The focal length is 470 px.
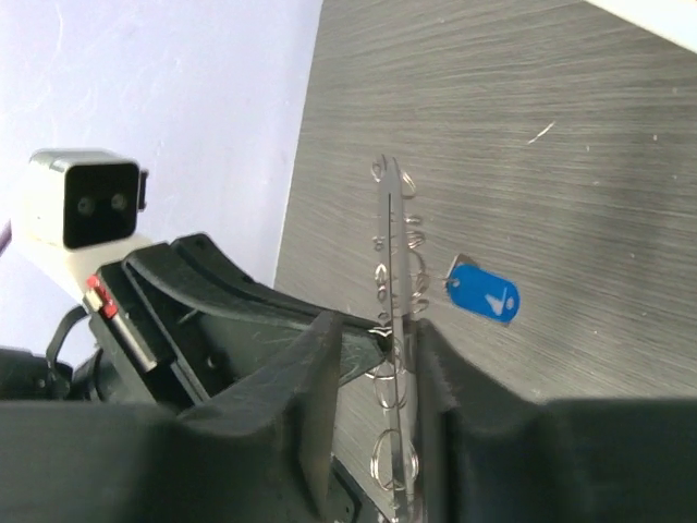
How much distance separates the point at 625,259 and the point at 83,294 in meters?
0.29

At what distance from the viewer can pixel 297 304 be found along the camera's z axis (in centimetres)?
21.4

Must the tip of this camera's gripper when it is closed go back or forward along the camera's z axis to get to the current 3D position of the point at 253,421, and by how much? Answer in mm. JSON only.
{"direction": "back", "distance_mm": 82}

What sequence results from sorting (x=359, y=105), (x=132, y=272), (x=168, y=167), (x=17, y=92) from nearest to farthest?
1. (x=132, y=272)
2. (x=359, y=105)
3. (x=17, y=92)
4. (x=168, y=167)

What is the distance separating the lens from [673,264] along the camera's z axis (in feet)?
0.81

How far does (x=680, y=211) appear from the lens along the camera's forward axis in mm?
246

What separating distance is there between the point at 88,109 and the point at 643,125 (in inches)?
25.31

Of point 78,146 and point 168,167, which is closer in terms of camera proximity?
point 78,146

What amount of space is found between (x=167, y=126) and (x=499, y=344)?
0.56 metres

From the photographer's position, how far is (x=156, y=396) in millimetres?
204

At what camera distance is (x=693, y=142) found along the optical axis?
0.797ft

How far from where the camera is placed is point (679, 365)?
241 mm

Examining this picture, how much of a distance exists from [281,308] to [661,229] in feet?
0.71

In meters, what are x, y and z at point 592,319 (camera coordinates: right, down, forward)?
(0.155, 0.037, 0.286)

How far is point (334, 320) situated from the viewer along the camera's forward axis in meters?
0.14

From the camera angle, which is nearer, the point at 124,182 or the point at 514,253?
the point at 124,182

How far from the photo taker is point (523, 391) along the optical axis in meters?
0.33

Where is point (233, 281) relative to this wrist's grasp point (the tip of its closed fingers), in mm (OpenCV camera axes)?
(-62, -10, 77)

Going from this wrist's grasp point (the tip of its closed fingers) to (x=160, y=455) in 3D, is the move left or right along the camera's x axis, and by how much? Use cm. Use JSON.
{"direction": "left", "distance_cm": 2.3}

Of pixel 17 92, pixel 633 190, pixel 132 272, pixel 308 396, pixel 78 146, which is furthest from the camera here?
pixel 78 146

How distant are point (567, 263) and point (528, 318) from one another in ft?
0.16

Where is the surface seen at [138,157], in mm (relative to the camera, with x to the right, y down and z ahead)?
(-291, -145, 681)

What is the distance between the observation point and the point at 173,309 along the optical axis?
21.4cm

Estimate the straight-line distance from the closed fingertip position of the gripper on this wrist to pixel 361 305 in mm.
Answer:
369

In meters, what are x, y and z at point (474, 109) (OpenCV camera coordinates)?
(0.106, -0.127, 0.389)

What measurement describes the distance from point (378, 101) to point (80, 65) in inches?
15.52

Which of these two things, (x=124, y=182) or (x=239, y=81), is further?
(x=239, y=81)
